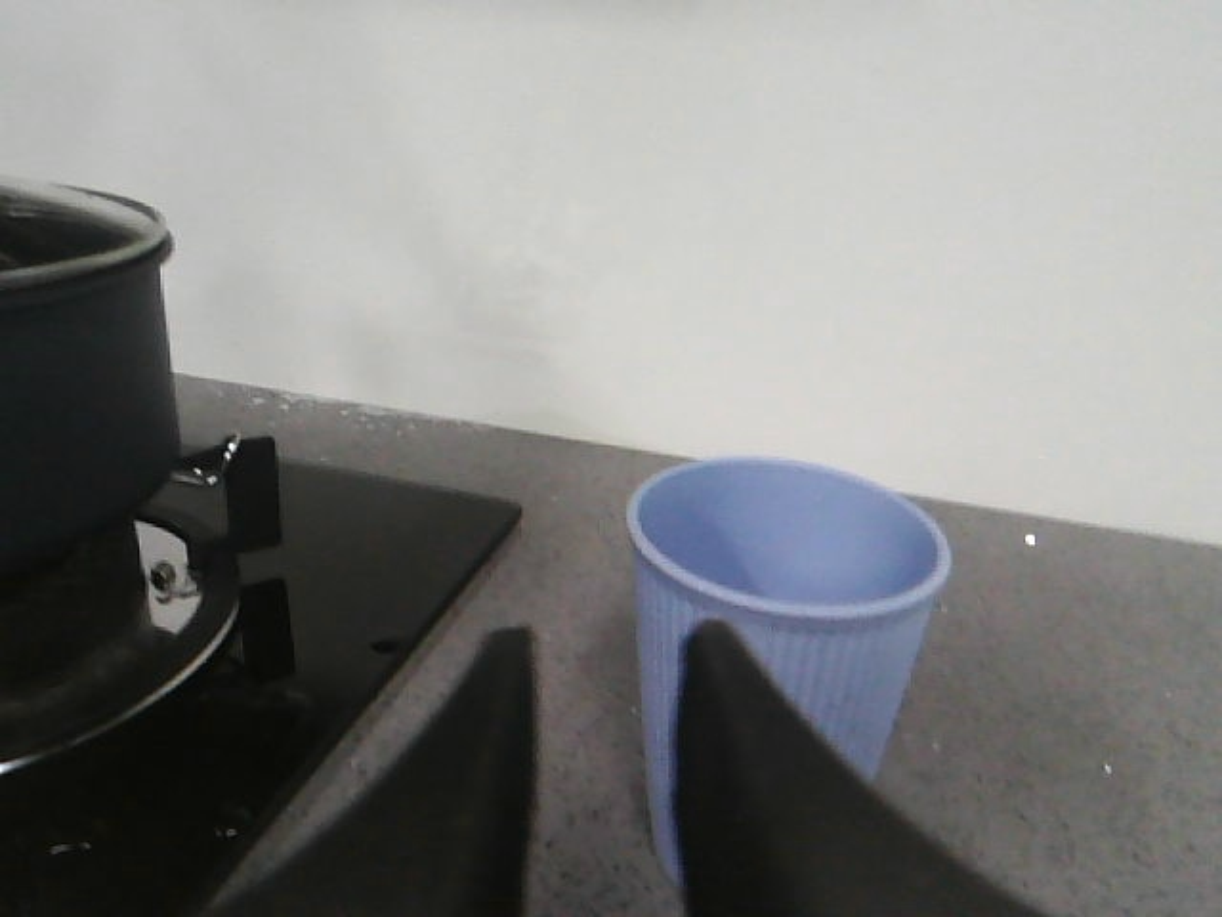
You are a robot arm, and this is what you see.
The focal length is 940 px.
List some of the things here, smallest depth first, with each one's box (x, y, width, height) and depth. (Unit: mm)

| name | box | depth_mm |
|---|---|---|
| blue plastic cup | [628, 458, 323, 423] | 273 |
| black cooking pot | [0, 178, 179, 397] | 284 |

